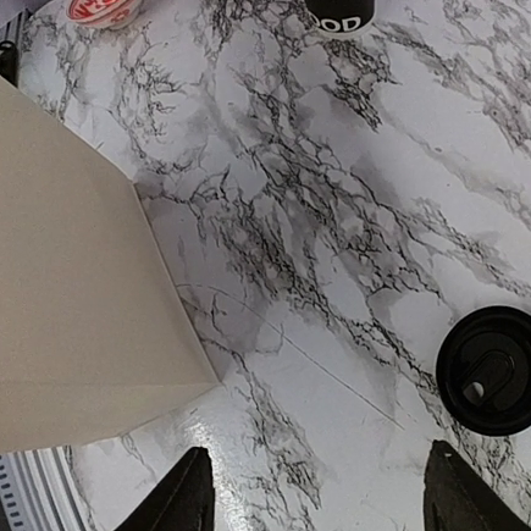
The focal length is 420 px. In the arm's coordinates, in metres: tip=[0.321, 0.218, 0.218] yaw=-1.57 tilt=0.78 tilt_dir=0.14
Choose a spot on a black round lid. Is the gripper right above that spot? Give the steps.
Black round lid: pixel (497, 368)
Going straight down, the gripper lands at: (356, 416)
Error right in the picture ≈ 0.102 m
Error up in the picture ≈ 0.028 m
Picture right, in the arm's axes = (cos(yaw), sin(yaw)) = (cos(-1.57), sin(-1.57)) = (0.001, -1.000)
Picture up, in the arm's axes = (-sin(yaw), cos(yaw)) = (1.000, 0.001)
Move = error right · picture right + error up · picture up = 0.102 · (0.001, -1.000) + 0.028 · (1.000, 0.001) = (0.028, -0.102) m
Goal = tip + move = (0.321, 0.218) + (0.028, -0.102) = (0.349, 0.116) m
Length of the move = √(0.028² + (-0.102)²) = 0.106 m
Lined up (within 0.02 m)? 0.106 ≥ 0.02, so no
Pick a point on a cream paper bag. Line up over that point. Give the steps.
Cream paper bag: pixel (65, 341)
Going straight down, the gripper lands at: (356, 416)
Error right in the picture ≈ -0.120 m
Error up in the picture ≈ 0.036 m
Picture right, in the arm's axes = (cos(yaw), sin(yaw)) = (cos(-1.57), sin(-1.57)) = (0.001, -1.000)
Picture up, in the arm's axes = (-sin(yaw), cos(yaw)) = (1.000, 0.001)
Move = error right · picture right + error up · picture up = -0.120 · (0.001, -1.000) + 0.036 · (1.000, 0.001) = (0.036, 0.120) m
Goal = tip + move = (0.321, 0.218) + (0.036, 0.120) = (0.357, 0.338) m
Length of the move = √(0.036² + 0.120²) = 0.125 m
Already lined up (within 0.02 m)? 0.125 ≥ 0.02, so no
